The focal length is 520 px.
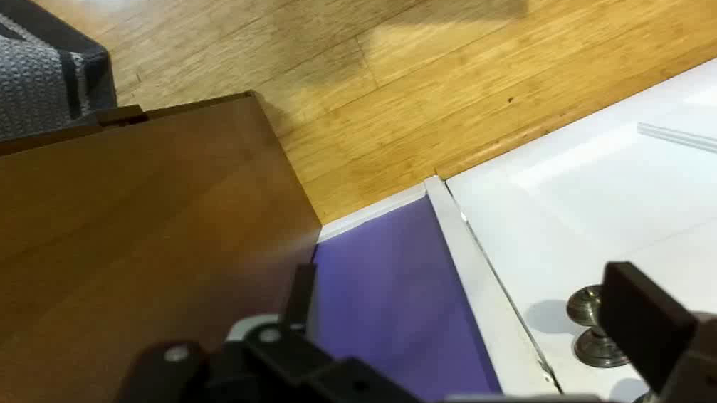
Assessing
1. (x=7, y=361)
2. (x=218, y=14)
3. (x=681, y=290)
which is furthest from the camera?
(x=218, y=14)

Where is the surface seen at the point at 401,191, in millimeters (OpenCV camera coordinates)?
(125, -29, 1505)

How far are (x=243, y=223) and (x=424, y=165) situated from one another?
0.696 metres

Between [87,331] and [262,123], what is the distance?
0.971m

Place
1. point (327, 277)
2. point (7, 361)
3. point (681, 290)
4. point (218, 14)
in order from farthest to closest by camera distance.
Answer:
point (218, 14) > point (327, 277) > point (681, 290) > point (7, 361)

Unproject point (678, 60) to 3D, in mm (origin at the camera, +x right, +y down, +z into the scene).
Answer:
(832, -364, 1371)

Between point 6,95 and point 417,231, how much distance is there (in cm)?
99.2

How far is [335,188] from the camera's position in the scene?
1.504 meters

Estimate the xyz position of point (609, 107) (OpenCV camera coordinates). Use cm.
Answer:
(67.3, -25.0, 141.2)

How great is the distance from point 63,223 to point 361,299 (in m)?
0.551

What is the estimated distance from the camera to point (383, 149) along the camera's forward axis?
147.7 centimetres

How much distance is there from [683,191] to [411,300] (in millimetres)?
457

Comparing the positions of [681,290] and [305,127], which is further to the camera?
[305,127]

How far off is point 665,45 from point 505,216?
73.5 centimetres

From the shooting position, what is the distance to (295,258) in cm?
112.5

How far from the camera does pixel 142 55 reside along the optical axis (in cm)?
141.4

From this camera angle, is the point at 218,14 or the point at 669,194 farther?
the point at 218,14

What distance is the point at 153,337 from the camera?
53.2cm

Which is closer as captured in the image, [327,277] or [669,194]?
[669,194]

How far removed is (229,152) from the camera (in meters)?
1.017

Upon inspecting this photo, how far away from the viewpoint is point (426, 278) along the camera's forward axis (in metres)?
0.899

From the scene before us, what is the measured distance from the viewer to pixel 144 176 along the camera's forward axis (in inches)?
26.09

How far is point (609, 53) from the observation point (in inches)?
54.17
